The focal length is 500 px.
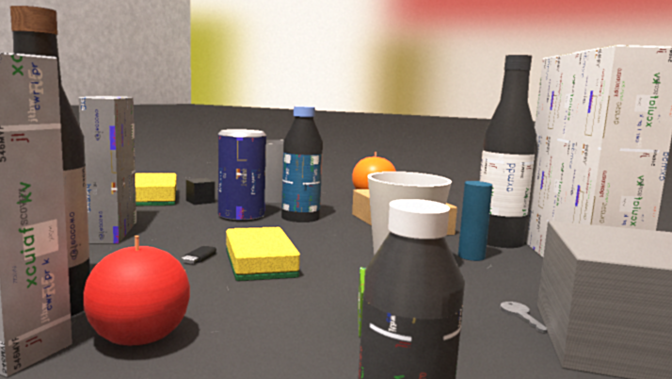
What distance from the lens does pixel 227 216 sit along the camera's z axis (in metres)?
0.683

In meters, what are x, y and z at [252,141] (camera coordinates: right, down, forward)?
(-0.112, -0.064, 0.666)

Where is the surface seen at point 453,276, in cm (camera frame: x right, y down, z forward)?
(5.8, 4.3, 25.2)

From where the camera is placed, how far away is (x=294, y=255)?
484 millimetres

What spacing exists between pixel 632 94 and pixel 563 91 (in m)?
0.100

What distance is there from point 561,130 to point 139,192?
574mm

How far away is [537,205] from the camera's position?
62.0 centimetres

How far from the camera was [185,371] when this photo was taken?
0.318m

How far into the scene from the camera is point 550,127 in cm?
59.4

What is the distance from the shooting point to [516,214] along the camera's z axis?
62.1cm

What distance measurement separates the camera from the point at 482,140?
7.230 feet

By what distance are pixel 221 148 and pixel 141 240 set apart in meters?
0.166

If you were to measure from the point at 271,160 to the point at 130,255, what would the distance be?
1.556 ft

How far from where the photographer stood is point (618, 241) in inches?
15.10

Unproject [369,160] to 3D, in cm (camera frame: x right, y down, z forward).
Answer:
(5.6, -4.9, 86.5)

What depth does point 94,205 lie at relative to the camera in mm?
550
